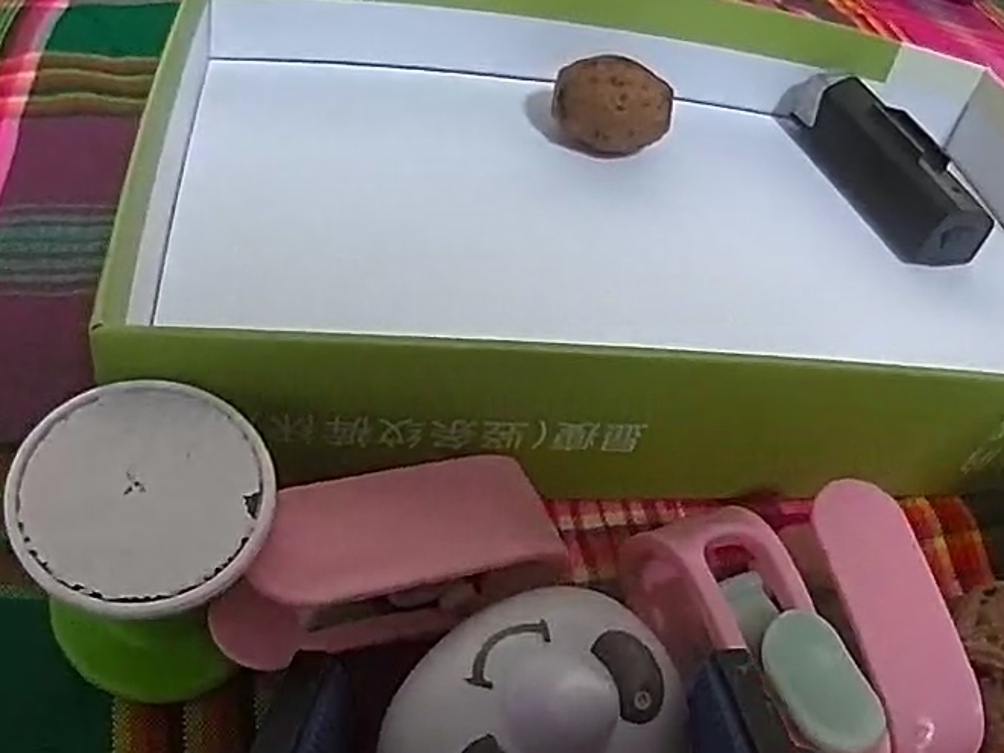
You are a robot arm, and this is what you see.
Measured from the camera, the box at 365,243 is 18.6 cm away.
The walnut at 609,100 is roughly 2.9 cm across.
